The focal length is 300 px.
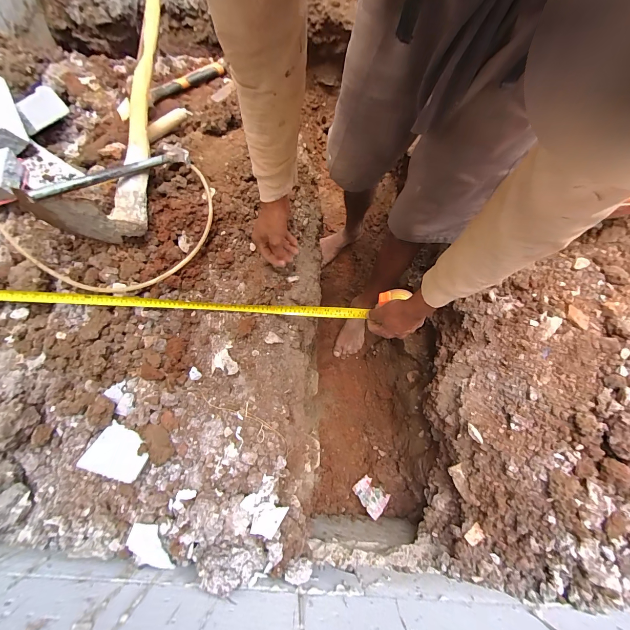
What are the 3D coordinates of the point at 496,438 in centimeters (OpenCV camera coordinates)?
(34.9, 23.8, 58.0)

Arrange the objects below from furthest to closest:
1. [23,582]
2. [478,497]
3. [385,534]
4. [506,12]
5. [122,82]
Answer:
[122,82], [385,534], [478,497], [23,582], [506,12]

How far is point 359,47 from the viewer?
499mm

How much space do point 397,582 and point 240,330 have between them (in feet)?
1.800

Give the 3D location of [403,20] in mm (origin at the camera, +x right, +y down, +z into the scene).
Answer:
(113, -378, 387)

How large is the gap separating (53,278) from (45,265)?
0.033 meters

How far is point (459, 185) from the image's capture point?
535 mm

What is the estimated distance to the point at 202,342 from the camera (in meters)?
0.658

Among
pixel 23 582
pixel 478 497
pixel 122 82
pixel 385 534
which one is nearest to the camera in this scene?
pixel 23 582

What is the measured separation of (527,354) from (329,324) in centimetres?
62.5

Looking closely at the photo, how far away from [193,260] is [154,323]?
164 millimetres

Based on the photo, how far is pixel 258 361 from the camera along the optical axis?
63.6cm

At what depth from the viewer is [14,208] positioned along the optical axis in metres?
0.721

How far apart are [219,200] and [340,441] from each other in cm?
78.4

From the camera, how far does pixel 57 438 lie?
0.614 metres

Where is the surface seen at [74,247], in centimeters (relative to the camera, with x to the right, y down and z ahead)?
(-55.3, -15.6, 69.3)

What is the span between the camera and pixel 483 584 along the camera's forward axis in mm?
543

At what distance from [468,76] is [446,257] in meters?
0.246

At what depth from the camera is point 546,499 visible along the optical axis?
53.8 centimetres

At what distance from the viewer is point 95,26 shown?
3.690 ft

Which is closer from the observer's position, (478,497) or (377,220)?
(478,497)

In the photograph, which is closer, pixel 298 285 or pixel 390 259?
pixel 298 285

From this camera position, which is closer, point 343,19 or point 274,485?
point 274,485
